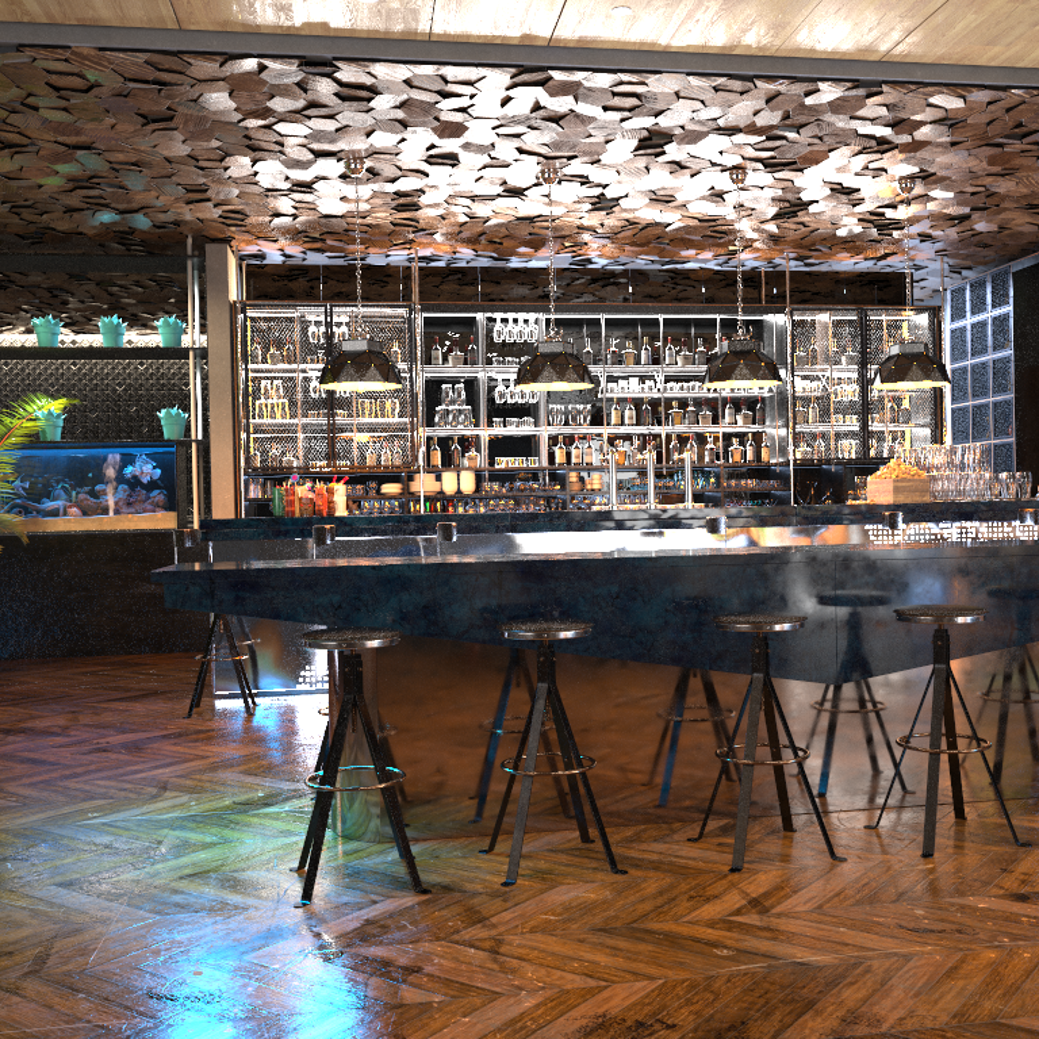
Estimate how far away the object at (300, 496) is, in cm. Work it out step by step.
Endpoints: (298, 476), (298, 517)
Actual span ≈ 28.1 cm
Apparent span = 517 - 476 = 41 px
Focal length ≈ 1200 px
Depth = focal length * actual span / apparent span = 1200 * 28.1 / 41 = 822.4 cm
